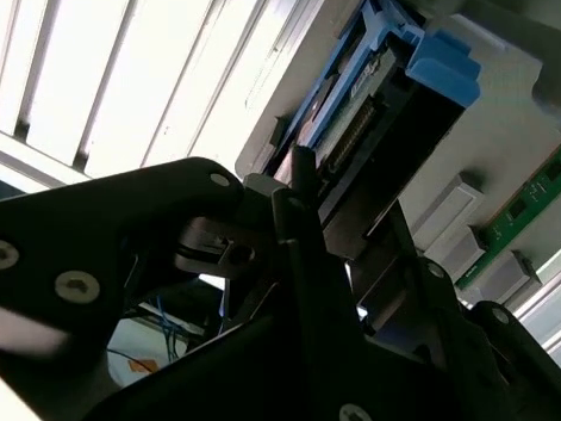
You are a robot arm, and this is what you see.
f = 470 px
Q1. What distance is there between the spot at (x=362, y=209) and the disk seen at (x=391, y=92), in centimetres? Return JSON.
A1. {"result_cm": 3.3}

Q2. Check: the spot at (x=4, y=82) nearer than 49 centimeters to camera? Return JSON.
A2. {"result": true}

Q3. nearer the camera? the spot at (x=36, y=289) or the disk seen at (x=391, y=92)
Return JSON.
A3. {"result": "spot at (x=36, y=289)"}

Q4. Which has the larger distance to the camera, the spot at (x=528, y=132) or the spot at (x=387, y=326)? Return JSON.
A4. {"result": "spot at (x=528, y=132)"}

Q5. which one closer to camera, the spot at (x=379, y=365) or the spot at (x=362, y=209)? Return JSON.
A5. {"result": "spot at (x=379, y=365)"}

